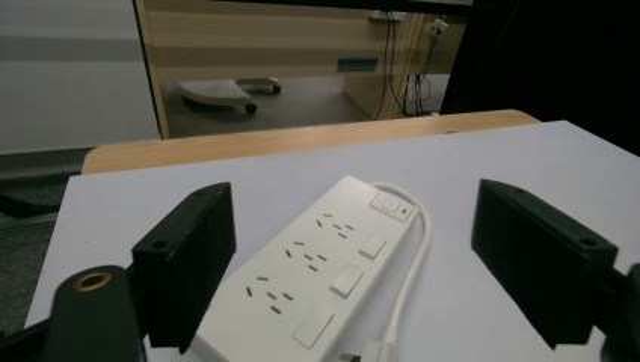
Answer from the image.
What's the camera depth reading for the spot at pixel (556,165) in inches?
18.9 inches.
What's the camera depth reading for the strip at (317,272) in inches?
9.7 inches.
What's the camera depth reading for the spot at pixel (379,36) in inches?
59.1 inches.
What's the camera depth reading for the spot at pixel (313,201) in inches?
13.8 inches.
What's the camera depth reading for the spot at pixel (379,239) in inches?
11.0 inches.
